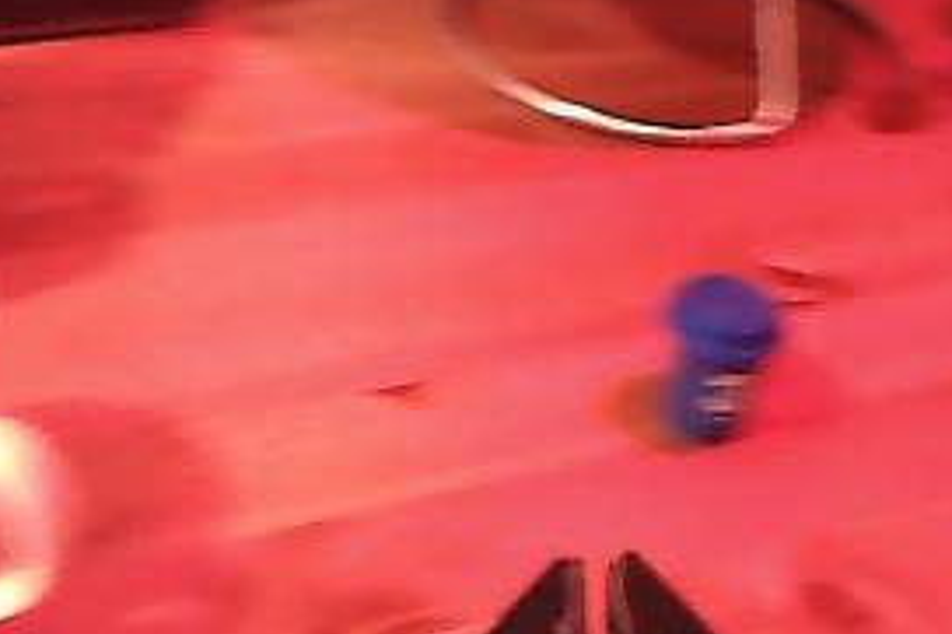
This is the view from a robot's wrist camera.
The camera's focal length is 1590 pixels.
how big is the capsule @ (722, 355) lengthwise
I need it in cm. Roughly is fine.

~5 cm

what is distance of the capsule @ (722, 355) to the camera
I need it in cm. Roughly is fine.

~43 cm

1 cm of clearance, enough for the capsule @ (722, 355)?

no

